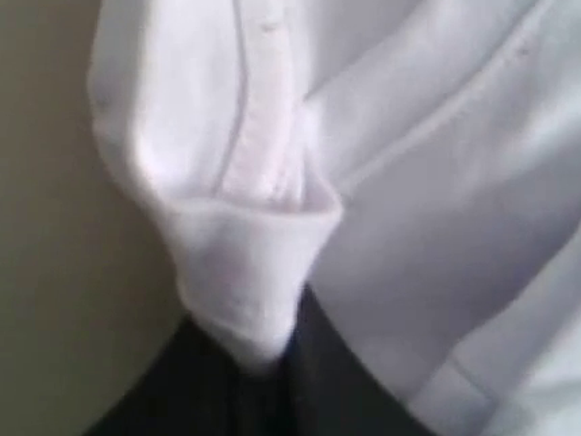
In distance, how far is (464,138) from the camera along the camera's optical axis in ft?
0.436

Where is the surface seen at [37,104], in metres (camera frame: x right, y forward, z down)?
(-0.045, 0.116, -0.020)

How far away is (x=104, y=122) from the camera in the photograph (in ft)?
0.393

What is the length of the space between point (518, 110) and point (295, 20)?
0.048m

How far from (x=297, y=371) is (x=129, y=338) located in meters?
0.057

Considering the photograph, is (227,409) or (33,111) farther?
(33,111)

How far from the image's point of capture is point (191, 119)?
0.122 m

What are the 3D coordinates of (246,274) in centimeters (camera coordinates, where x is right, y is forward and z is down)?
(-0.8, 11.5, 1.0)

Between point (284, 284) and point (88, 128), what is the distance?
4.6cm

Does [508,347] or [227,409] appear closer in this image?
[227,409]

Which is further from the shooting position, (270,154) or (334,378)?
(270,154)

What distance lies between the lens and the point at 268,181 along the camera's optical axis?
12.5 centimetres

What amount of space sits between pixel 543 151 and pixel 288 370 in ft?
0.255

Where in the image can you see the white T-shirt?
(243, 254)

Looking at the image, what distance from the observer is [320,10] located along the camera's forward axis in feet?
0.404

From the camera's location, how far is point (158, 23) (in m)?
0.116

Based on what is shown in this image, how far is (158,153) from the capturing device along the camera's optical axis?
0.396 ft

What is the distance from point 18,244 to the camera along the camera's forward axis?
4.75 inches
